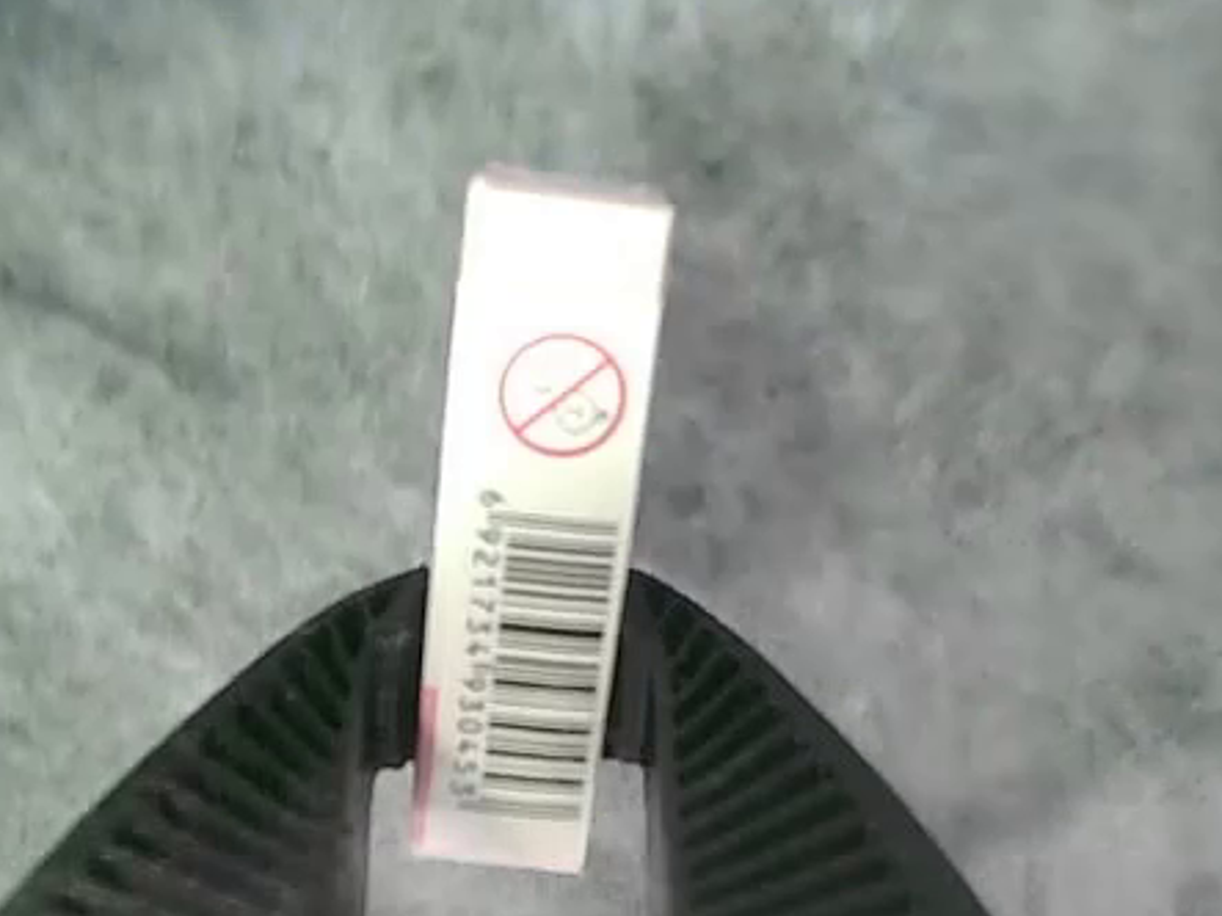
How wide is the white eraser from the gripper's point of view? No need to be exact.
2 centimeters.
